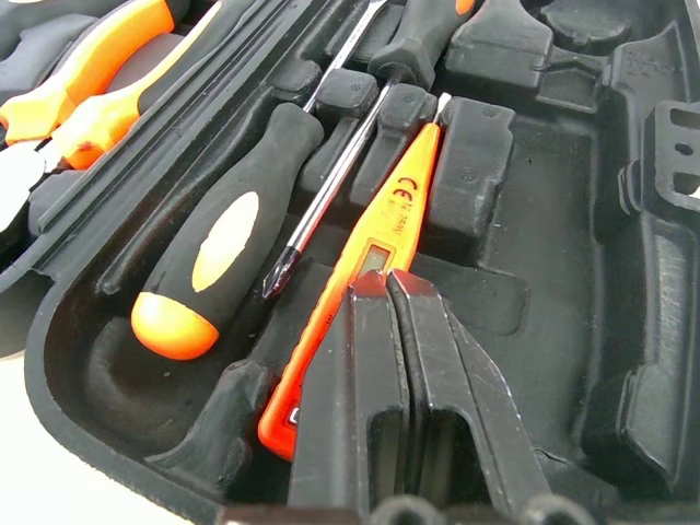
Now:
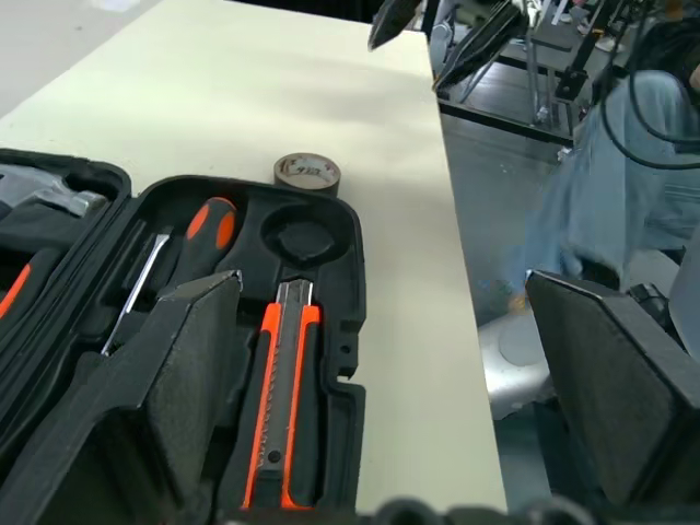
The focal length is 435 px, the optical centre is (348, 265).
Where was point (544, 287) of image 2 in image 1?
on the gripper
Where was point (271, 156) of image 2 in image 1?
out of view
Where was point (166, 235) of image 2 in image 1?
[381, 2]
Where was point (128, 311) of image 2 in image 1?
[337, 68]
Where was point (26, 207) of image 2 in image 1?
out of view
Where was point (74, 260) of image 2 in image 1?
[271, 4]
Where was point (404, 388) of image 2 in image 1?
out of view
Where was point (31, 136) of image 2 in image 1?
out of view
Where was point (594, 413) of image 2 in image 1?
on the gripper
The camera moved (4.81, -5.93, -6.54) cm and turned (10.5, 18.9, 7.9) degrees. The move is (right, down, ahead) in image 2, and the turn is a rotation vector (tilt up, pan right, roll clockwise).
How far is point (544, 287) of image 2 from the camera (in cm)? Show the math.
In image 1: it moves with the camera, so can't triangulate
Depth by eye ≈ 9.6 cm
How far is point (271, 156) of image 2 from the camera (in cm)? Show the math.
In image 1: out of view, so can't triangulate
Depth by eye ≈ 36.4 cm
